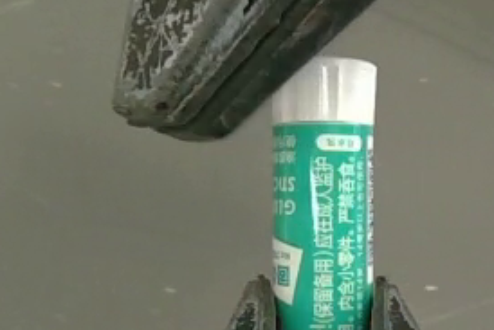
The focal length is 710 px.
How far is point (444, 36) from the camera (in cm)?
60.2
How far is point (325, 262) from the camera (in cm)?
12.9
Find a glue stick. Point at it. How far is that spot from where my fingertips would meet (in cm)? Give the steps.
Where the fingertips would meet: at (333, 300), depth ≈ 14.9 cm
Glue stick: at (325, 109), depth ≈ 12.8 cm
Forward = object depth − fingertip depth = 12.8 − 14.9 = -2.1 cm
Right of the fingertips ≈ -0.1 cm
Down from the fingertips ≈ -3.7 cm
Total distance = √(forward² + right² + down²) = √((-2.1)² + (-0.1)² + (-3.7)²) = 4.3 cm
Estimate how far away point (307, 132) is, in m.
0.129
